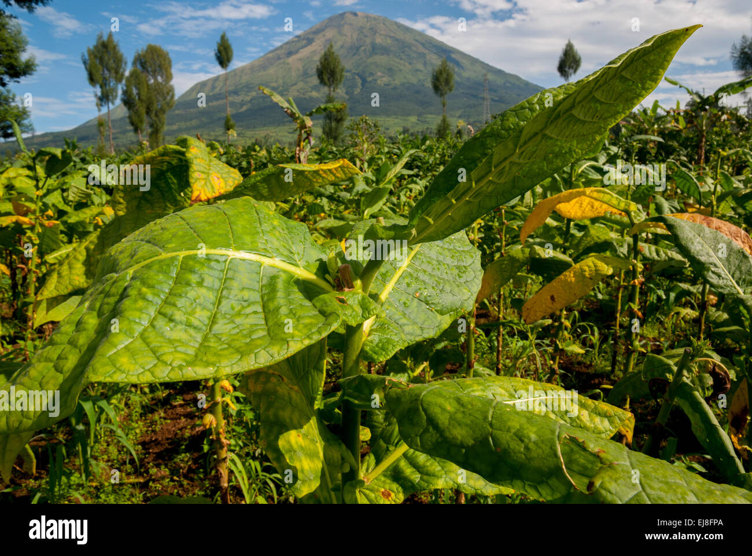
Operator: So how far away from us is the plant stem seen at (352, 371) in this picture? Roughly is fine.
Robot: 97 cm
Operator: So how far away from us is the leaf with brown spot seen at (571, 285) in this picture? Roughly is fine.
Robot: 161 cm
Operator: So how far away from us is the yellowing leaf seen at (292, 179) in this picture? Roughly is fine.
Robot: 110 cm
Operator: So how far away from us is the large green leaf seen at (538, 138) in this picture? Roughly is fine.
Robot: 75 cm
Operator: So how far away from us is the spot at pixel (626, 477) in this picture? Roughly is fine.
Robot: 69 cm
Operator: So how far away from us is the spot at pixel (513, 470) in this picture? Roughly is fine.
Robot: 73 cm
